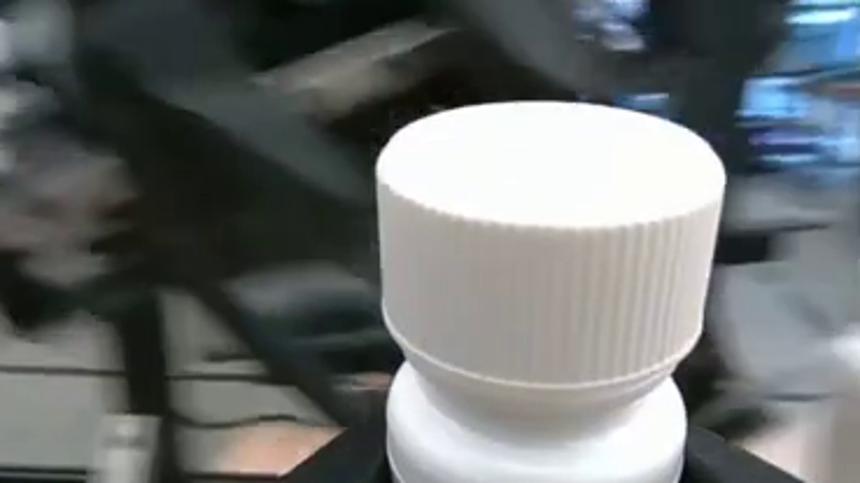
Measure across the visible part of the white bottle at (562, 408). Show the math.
Actual size ≈ 3.3 cm
Edge pixels: (388, 408), (684, 408)
Apparent size = 684 - 388 = 296 px
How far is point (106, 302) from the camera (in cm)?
17.7
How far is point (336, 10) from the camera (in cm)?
16.9
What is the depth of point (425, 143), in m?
0.076
